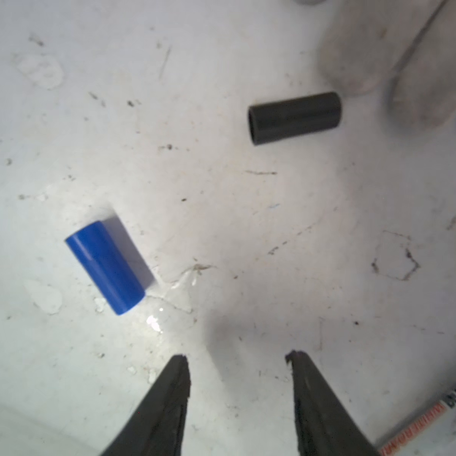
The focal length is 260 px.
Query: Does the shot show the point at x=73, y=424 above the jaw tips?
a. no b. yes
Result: a
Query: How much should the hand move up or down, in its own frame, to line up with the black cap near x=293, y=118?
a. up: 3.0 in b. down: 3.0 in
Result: a
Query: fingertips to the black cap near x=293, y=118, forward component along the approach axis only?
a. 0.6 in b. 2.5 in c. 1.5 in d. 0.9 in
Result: c
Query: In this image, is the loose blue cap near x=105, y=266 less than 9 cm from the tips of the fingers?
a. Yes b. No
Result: a
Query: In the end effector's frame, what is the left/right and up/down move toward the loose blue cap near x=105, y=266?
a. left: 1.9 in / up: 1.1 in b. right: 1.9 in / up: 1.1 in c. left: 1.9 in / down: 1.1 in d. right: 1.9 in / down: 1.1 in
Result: a
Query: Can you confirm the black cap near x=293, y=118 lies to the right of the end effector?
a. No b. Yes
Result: b
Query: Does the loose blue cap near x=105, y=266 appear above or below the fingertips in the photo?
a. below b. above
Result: b
